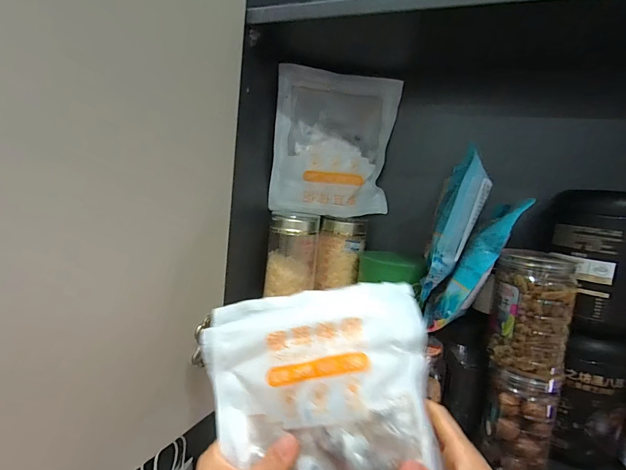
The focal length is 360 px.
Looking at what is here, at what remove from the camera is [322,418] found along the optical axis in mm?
278

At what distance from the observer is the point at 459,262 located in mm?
433

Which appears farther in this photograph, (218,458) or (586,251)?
(586,251)

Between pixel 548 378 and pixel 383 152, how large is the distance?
1.138 feet

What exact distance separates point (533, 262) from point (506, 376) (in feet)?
0.407

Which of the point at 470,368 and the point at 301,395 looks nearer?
the point at 301,395

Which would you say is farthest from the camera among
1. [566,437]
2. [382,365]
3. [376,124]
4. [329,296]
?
[376,124]

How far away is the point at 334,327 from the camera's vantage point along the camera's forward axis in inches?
12.11

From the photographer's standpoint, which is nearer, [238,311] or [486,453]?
[238,311]

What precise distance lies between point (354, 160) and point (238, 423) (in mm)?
365

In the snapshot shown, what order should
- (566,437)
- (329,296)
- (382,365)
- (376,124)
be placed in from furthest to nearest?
(376,124) → (566,437) → (329,296) → (382,365)

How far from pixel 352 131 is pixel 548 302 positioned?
33.6 centimetres

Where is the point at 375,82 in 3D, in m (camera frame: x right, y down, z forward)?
(0.092, -0.226, 0.534)

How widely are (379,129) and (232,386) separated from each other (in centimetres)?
40.8

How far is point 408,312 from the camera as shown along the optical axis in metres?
0.307

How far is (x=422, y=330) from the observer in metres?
0.299

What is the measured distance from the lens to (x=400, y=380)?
27.7cm

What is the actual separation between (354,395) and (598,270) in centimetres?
30.2

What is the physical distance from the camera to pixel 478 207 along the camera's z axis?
16.41 inches

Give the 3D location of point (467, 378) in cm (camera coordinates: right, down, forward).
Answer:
(18.5, 17.2, 43.7)

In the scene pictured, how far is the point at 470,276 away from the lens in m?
0.402

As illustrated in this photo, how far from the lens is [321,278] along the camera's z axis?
0.530 m

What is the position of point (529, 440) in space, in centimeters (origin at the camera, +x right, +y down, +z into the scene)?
(22.4, 21.3, 38.0)
